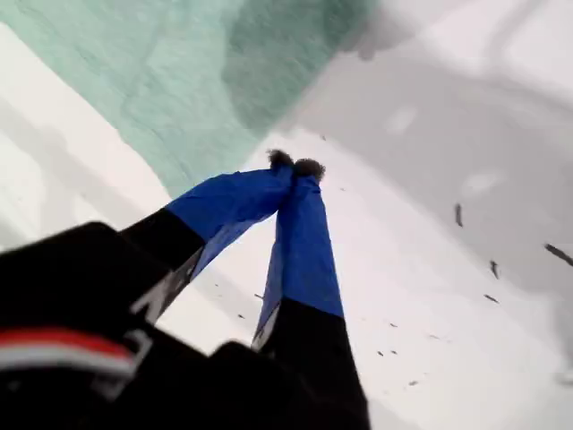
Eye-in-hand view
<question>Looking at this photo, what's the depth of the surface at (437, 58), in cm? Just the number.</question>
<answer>18.2</answer>
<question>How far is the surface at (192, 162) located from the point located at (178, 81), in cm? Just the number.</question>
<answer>5.3</answer>
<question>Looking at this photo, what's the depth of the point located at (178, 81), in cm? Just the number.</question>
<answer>23.9</answer>
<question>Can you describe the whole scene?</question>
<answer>A dark gripper reaches in from the lower left, its two blue-covered fingers meeting at dark, fuzzy-looking tips. Beneath it is a white surface with scattered dark marks and soft grey shadows. A pale green, cloth-like material covers the upper left.</answer>
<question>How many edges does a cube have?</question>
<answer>A cube has twelve edges.</answer>
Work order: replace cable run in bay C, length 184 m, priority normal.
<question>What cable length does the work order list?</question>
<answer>184 m</answer>
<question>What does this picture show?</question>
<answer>A black gripper with blue-wrapped fingers is closed over a white surface, next to something pale green that looks like cloth.</answer>
